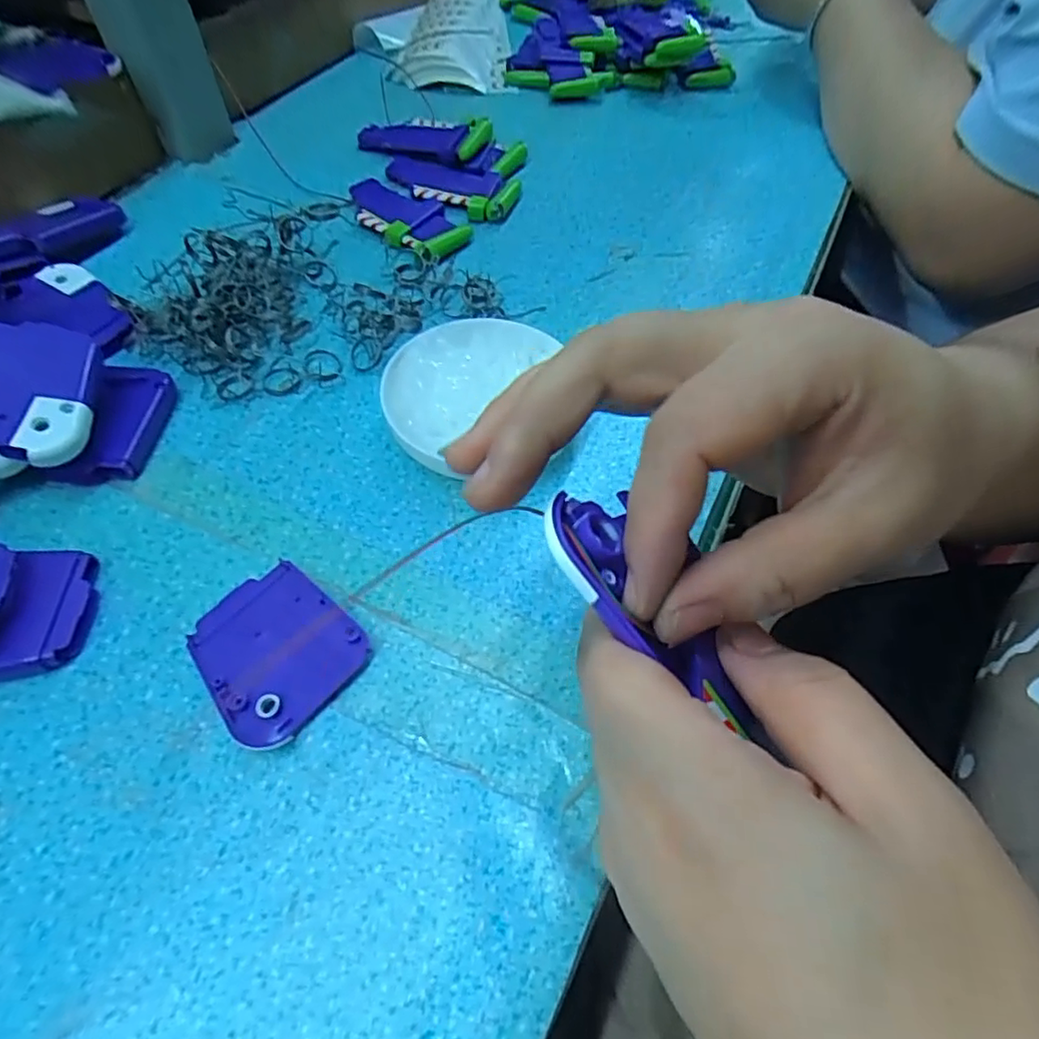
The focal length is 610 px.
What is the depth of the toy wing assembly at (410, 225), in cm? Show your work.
Endpoints: (349, 190), (469, 243)
Physical size ≈ 8.0 cm
Size in pixels = sqrt((469 - 349)^2 + (243 - 190)^2) = 131 px
Distance = focal length * physical size / size in pixels = 610 * 8.0 / 131 = 37.3 cm
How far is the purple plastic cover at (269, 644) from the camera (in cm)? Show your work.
Endpoints: (229, 732), (349, 615)
Physical size ≈ 6.2 cm
Size in pixels = sqrt((349 - 229)^2 + (732 - 615)^2) = 168 px
Distance = focal length * physical size / size in pixels = 610 * 6.2 / 168 = 22.5 cm
